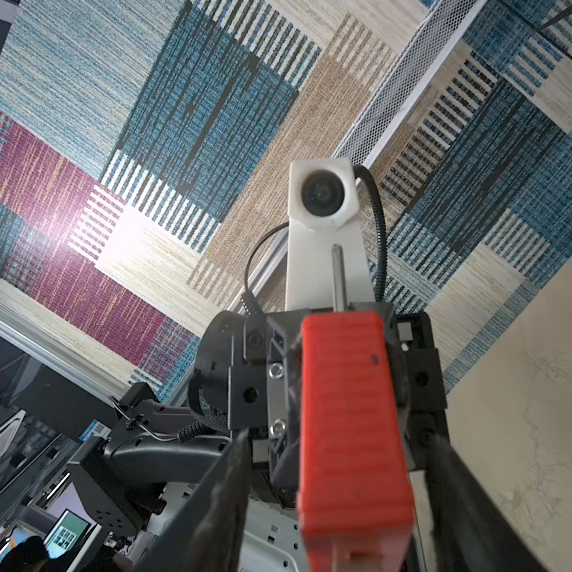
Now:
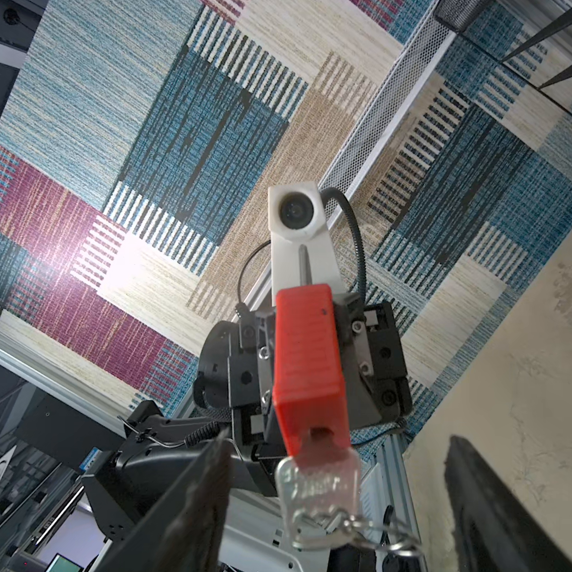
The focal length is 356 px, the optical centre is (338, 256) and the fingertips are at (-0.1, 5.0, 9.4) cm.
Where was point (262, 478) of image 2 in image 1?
[263, 489]
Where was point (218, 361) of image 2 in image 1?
[217, 359]
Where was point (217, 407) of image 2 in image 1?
[214, 409]
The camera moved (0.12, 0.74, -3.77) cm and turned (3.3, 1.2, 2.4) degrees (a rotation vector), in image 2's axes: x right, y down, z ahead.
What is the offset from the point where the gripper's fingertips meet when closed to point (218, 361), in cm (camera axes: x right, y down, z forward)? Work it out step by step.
Same point in image 1: (217, 359)
Lens distortion: small
Without the rotation = (217, 359) rotated by (-3.3, -1.2, -2.4) degrees = (211, 388)
Disparity in y = 388 - 361 = 27 px
Pixels from centre = 388 - 256 = 132 px
Depth = (focal length * move down - pixels from centre * move ahead) / disparity = (356 * 0.74 - 132 * (-3.77)) / 27 = (263.44 - (-497.64)) / 27 = 761.08 / 27 = 28.2 cm
Right of the camera ~ -9.5 cm
Down from the camera ~ 7.8 cm
From the fingertips = (right, down, depth) - fingertips = (-9.5, 7.8, 28.2) - (-0.1, 5.0, 9.4) = (-9.4, 2.8, 18.8) cm
Between the fingers? no
